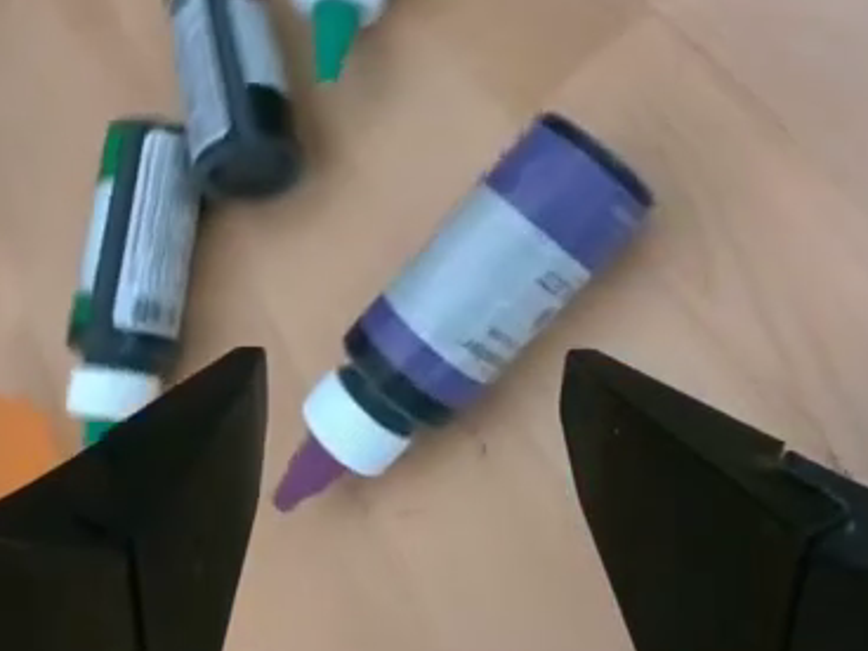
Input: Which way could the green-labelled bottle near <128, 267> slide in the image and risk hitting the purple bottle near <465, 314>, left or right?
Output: right
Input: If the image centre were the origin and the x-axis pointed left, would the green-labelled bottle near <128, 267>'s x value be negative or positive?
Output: positive
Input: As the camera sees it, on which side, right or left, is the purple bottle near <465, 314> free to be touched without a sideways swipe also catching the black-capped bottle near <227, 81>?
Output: right
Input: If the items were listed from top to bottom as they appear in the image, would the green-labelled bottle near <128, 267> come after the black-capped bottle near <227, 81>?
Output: yes
